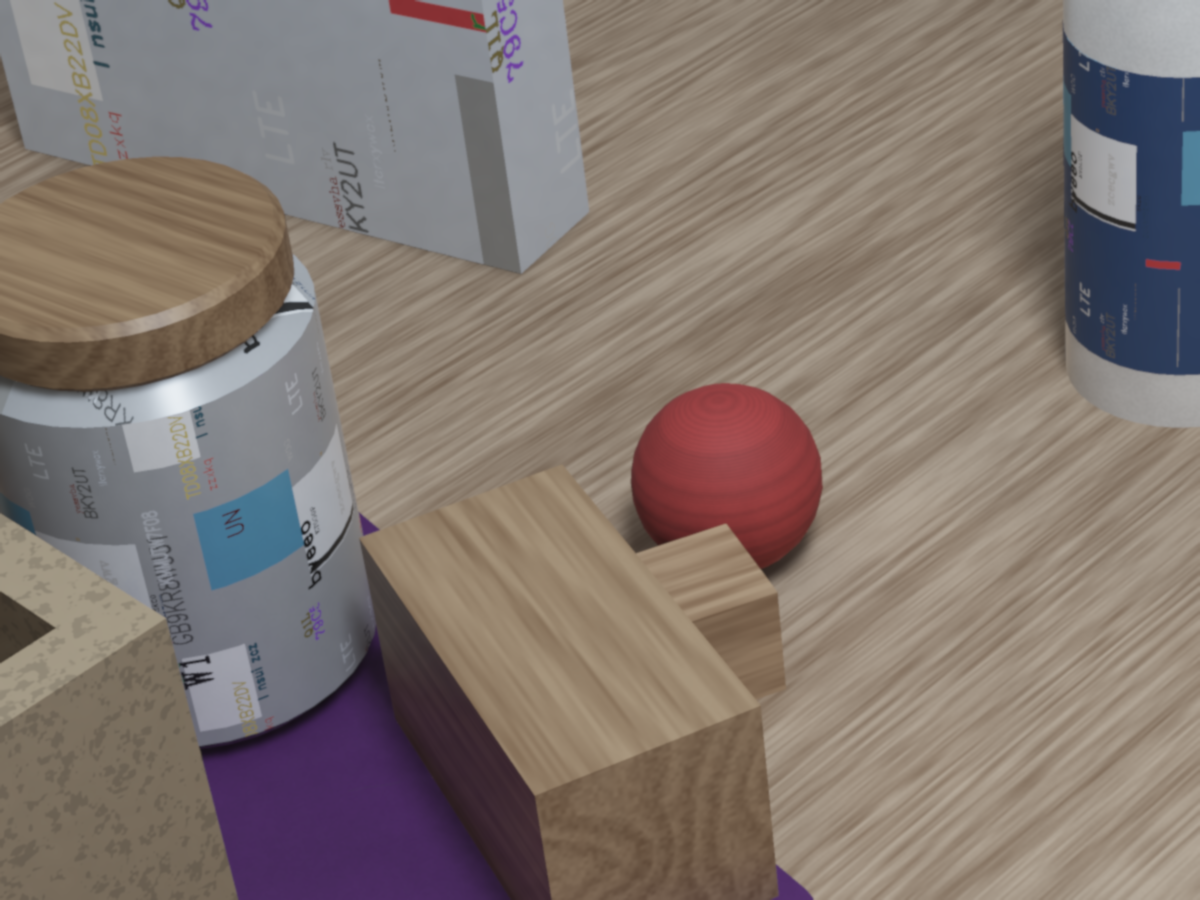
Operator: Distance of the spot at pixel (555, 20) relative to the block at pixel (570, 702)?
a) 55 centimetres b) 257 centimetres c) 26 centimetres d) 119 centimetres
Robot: c)
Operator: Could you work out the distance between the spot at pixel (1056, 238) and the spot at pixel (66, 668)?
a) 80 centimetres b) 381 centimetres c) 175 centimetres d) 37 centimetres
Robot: d)
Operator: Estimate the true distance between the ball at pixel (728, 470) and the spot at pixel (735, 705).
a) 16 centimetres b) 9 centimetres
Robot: b)
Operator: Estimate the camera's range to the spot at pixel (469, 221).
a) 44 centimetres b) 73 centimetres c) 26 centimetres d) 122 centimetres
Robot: b)
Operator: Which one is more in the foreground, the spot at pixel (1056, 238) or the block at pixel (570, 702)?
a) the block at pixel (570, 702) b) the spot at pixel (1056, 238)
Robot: a)
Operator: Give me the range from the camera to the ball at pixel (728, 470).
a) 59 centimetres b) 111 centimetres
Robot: a)
